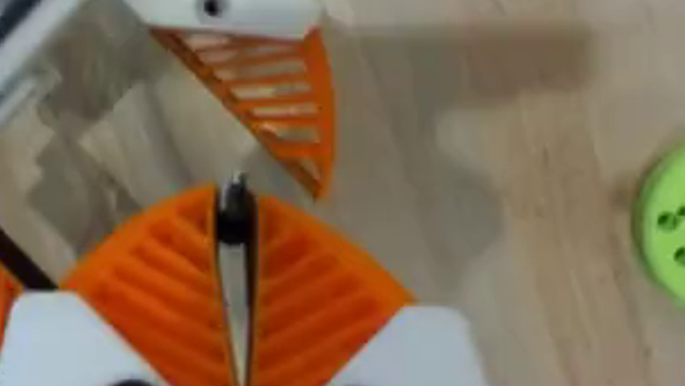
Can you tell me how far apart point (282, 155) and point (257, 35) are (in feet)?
0.138

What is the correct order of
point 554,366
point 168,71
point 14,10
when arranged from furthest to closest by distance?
point 554,366
point 168,71
point 14,10

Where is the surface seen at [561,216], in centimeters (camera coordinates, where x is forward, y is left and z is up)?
(43.9, -10.9, -1.2)

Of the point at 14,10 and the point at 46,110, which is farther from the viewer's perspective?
the point at 46,110

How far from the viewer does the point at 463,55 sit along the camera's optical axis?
424 mm

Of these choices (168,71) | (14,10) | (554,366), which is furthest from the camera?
(554,366)

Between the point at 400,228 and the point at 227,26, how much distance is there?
0.707ft

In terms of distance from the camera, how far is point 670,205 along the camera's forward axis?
419 mm

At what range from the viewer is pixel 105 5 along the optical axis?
416 mm

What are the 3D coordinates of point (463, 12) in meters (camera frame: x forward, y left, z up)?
(0.419, -0.058, 0.089)

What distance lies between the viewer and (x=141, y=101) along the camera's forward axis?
426mm

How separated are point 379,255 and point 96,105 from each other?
0.169 m

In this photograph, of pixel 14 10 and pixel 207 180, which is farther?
pixel 207 180

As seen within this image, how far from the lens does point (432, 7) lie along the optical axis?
41.9 centimetres

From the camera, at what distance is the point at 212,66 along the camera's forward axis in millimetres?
263

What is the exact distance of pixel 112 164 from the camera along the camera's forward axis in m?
0.431

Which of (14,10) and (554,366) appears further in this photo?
(554,366)

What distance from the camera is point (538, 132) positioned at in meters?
0.431

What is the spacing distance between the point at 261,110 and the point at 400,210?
0.594 ft

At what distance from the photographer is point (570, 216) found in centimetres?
44.0

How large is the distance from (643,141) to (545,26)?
0.075 metres

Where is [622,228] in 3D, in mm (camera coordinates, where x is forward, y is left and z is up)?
(441, -139, -18)

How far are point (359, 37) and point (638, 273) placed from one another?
18.6 centimetres
